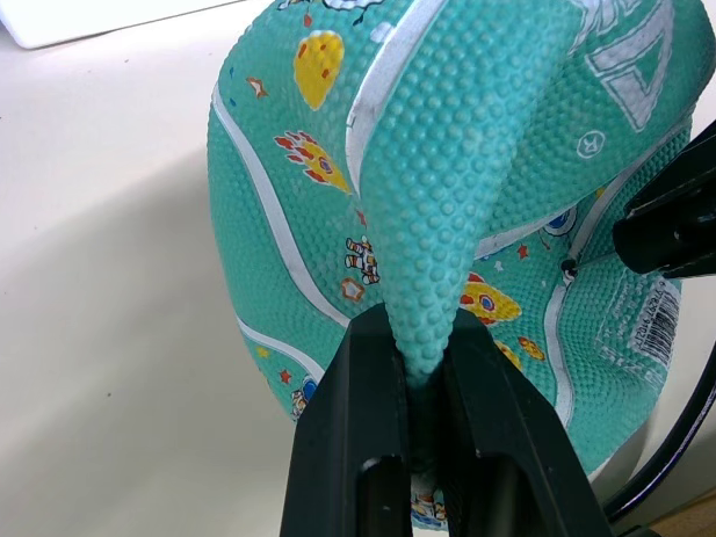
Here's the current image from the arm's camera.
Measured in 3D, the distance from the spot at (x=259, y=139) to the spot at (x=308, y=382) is 6.5 cm.
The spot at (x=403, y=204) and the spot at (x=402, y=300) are 1.4 cm apart.
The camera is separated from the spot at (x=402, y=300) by 6.8 cm.
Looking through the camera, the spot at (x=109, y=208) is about 24.1 cm away.
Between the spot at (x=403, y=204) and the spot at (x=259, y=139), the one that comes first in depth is the spot at (x=403, y=204).
